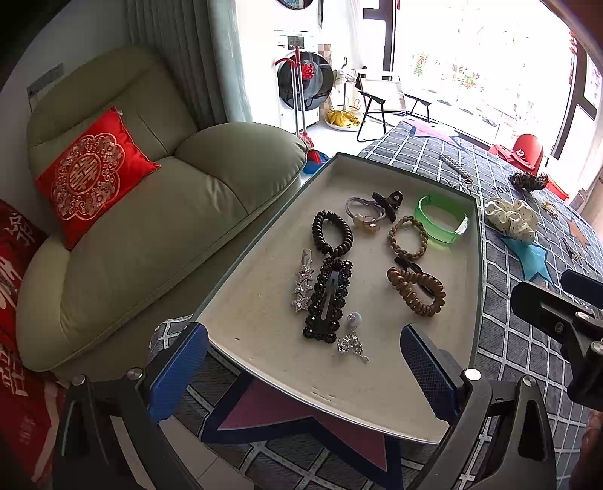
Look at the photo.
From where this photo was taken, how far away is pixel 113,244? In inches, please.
The depth is 15.7 in.
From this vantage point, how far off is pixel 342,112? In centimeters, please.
About 176.5 cm from the camera.
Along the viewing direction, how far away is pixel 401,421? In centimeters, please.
13.5 cm, roughly.
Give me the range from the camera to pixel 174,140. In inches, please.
Close to 28.4 in.
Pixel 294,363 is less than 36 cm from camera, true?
yes
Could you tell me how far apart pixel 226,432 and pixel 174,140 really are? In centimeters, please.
Roughly 94.6 cm in a straight line.
